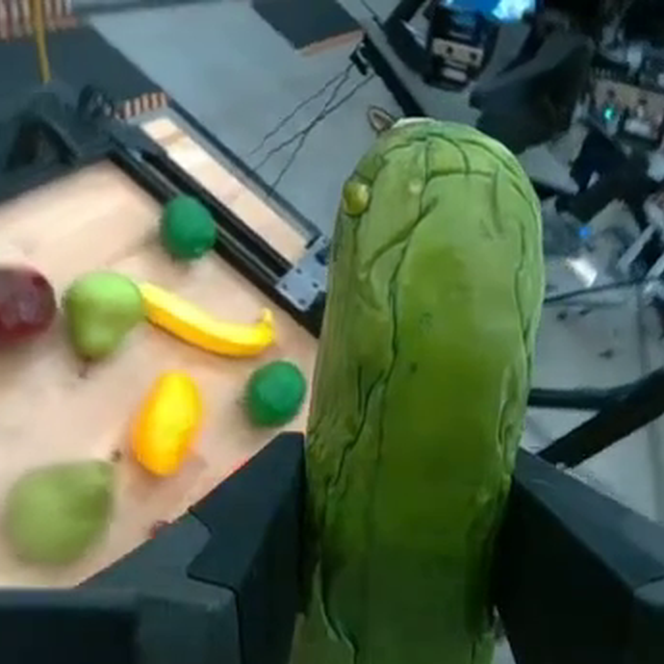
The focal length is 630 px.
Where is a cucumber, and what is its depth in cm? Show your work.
Position in the image: (422, 385)
Endpoints: (311, 398), (523, 425)
Size in the image = √((523 − 311)² + (425 − 398)²) = 214 px
Actual size ≈ 2.8 cm
Depth = focal length × actual size ÷ size in the image = 630 × 2.8 ÷ 214 = 8.2 cm
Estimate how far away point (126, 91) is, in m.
2.443
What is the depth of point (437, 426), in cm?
7.9
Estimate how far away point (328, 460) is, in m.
0.084
